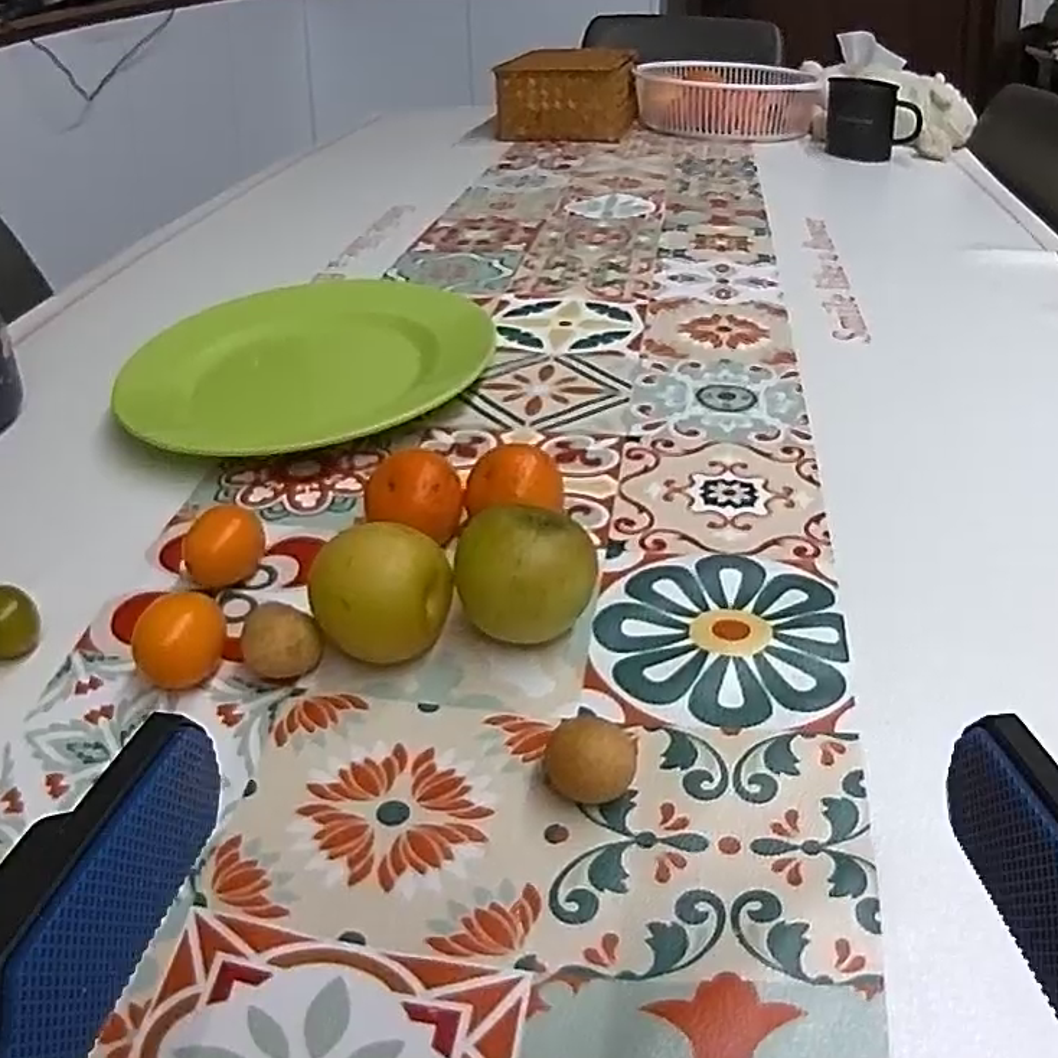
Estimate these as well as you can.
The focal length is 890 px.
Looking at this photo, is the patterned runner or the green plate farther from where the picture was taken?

That would be the green plate.

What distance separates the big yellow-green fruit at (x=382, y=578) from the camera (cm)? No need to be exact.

That's 28 centimeters.

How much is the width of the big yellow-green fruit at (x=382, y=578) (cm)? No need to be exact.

Somewhere near 5 centimeters.

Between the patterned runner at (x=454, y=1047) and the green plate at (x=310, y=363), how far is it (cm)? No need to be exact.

I get 40 centimeters.

